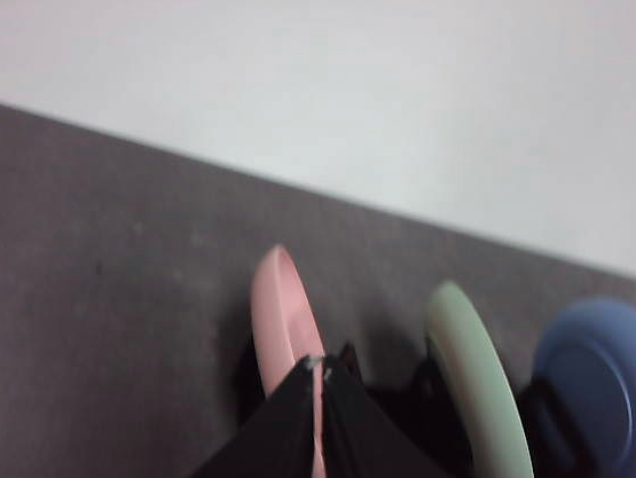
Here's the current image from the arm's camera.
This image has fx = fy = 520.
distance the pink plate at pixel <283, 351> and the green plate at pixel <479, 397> 6.0 in
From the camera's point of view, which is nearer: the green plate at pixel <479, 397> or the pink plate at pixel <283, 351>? The pink plate
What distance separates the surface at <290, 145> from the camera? 30.3 in
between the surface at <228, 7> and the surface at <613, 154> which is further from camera The surface at <613, 154>
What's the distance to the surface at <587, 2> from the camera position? 27.3 in
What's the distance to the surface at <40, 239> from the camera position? 20.3 in
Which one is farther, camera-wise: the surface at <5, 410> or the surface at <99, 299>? The surface at <99, 299>
